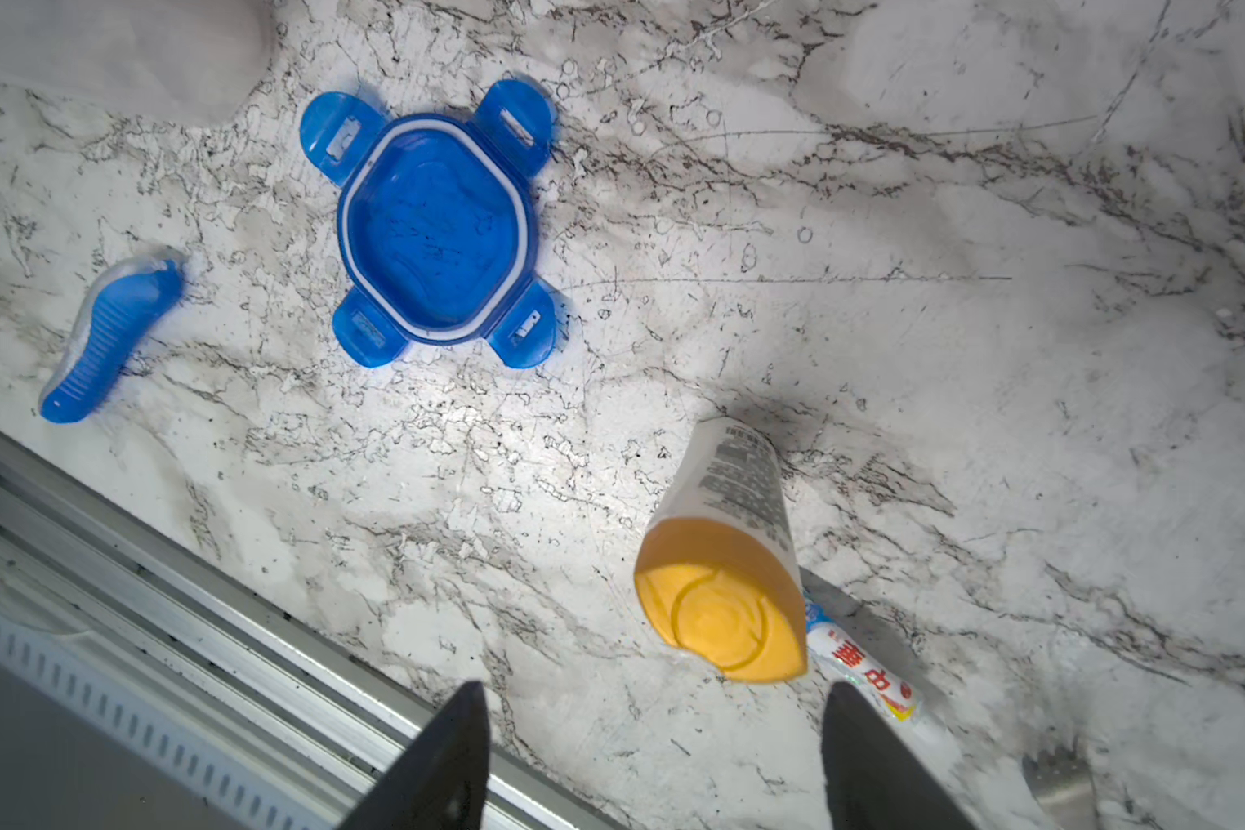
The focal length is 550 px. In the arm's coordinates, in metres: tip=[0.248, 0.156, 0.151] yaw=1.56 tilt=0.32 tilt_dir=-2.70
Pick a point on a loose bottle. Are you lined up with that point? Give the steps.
Loose bottle: pixel (722, 577)
Going straight down, the gripper lands at: (678, 639)
Error right in the image ≈ 0.010 m
Error up in the image ≈ 0.013 m
Image right, in the arm's axes = (cos(yaw), sin(yaw)) = (cos(1.56), sin(1.56)) = (0.011, 1.000)
Image up, in the arm's axes = (-sin(yaw), cos(yaw)) = (-1.000, 0.011)
Move = error right · image right + error up · image up = 0.010 · (0.011, 1.000) + 0.013 · (-1.000, 0.011) = (-0.013, 0.010) m
Goal = tip + move = (0.248, 0.156) + (-0.013, 0.010) = (0.235, 0.166) m
Length of the move = √((-0.013)² + 0.010²) = 0.016 m
Lined up (within 0.02 m)? 0.016 < 0.02, so yes
